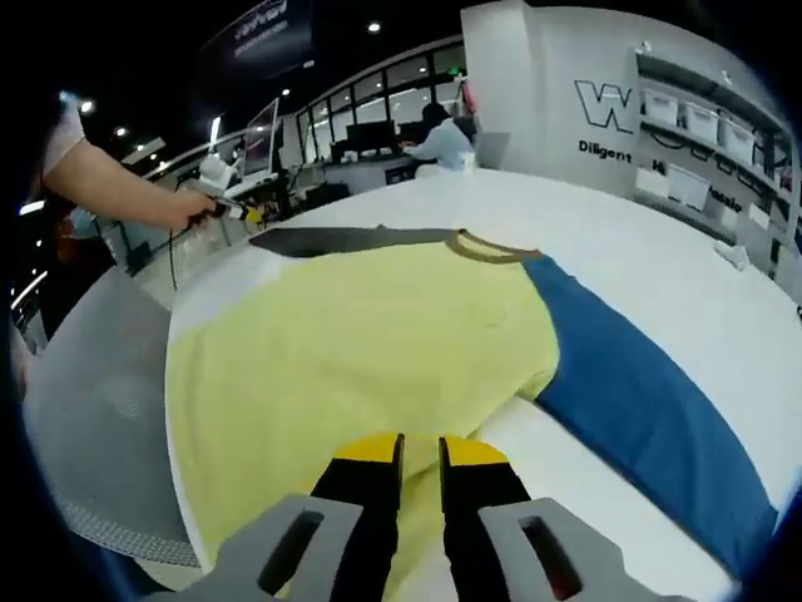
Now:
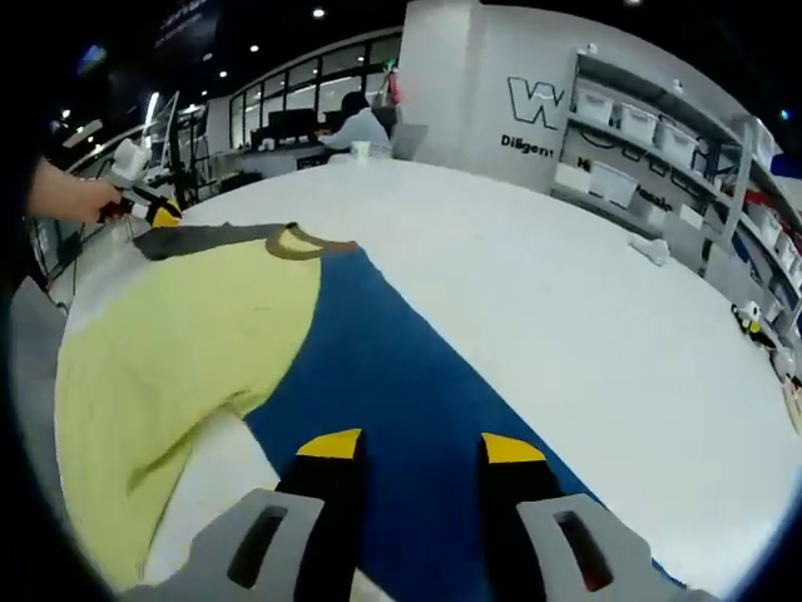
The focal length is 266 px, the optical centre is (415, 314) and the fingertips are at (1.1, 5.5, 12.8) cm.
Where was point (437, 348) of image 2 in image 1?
[650, 345]
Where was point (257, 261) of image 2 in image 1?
[450, 262]
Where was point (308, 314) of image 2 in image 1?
[545, 313]
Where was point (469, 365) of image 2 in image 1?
[672, 361]
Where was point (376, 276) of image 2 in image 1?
[571, 281]
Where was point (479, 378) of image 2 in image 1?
[682, 372]
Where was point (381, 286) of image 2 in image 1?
[580, 290]
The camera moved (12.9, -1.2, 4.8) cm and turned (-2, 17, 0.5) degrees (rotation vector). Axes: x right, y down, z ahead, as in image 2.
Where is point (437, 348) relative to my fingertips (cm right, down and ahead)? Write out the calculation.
In image 1: (650, 345)
Lens distortion: too large to triangulate
Estimated depth: about 18.6 cm
Right of the camera = (x - centre x) * depth / focal length = (437 - 415) * 18.6 / 266 = 1.5 cm
Down from the camera = (y - centre y) * depth / focal length = (348 - 314) * 18.6 / 266 = 2.4 cm
Offset = (right, down, depth) - fingertips = (1.5, 2.4, 18.6) - (1.1, 5.5, 12.8) = (0.4, -3.1, 5.8) cm
Between the fingers? no
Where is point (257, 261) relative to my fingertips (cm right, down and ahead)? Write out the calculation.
In image 1: (450, 262)
Lens distortion: too large to triangulate
Estimated depth: about 25.9 cm
Right of the camera: about -18.0 cm
Down from the camera: about -6.0 cm
Offset = (right, down, depth) - fingertips = (-18.0, -6.0, 25.9) - (1.1, 5.5, 12.8) = (-19.1, -11.5, 13.1) cm
Between the fingers? no
